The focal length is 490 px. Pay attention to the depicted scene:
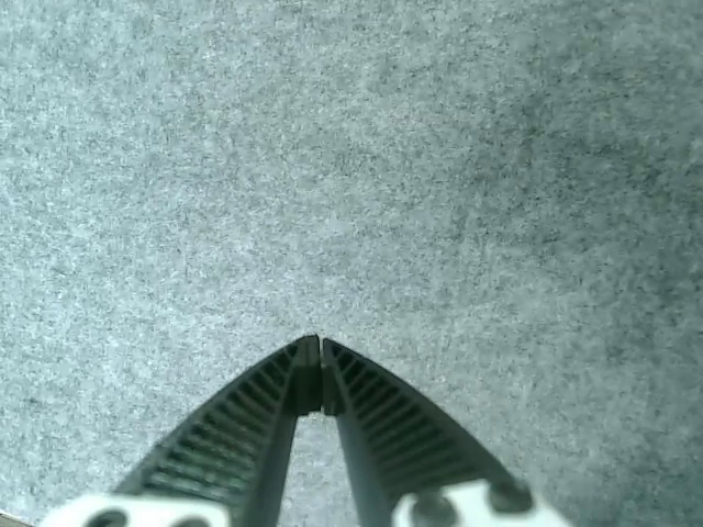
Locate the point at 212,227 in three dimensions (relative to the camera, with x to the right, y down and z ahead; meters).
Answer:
(-0.073, -0.020, 0.266)

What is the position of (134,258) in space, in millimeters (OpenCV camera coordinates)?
(-119, -4, 274)

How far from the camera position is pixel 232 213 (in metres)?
0.263

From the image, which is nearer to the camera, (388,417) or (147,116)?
(388,417)

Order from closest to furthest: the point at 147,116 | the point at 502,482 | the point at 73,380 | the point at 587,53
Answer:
the point at 502,482 < the point at 587,53 < the point at 147,116 < the point at 73,380

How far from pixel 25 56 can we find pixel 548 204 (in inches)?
11.27

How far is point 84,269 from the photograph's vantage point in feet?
0.917

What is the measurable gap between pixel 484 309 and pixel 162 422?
191mm

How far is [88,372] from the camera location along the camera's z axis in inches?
11.30

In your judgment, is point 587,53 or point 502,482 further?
point 587,53

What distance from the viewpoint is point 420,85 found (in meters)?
0.241

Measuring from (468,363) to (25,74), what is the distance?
0.932 feet

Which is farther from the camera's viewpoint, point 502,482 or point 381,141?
point 381,141

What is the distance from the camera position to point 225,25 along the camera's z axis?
0.252 m

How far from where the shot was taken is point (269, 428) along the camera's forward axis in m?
0.096

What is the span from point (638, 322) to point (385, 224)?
131mm

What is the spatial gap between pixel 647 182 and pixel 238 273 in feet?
0.675

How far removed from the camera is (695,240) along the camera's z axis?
23.1 centimetres

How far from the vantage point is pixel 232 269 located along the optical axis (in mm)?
267

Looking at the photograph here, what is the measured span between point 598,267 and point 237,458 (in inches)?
8.21

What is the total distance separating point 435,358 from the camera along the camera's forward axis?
0.841ft

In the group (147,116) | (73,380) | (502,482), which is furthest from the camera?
(73,380)

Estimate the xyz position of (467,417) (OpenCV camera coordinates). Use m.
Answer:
(0.061, 0.079, 0.257)
